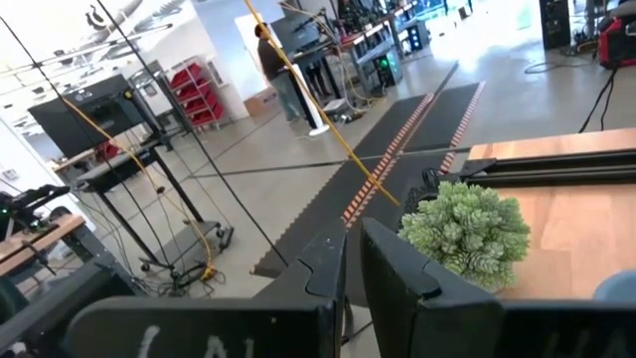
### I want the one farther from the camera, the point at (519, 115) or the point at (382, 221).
point at (519, 115)

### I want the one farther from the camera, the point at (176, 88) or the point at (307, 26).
point at (176, 88)

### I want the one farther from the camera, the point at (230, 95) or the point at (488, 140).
point at (230, 95)

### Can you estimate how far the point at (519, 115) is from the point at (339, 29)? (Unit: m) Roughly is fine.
2.7

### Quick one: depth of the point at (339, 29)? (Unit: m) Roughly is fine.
4.3

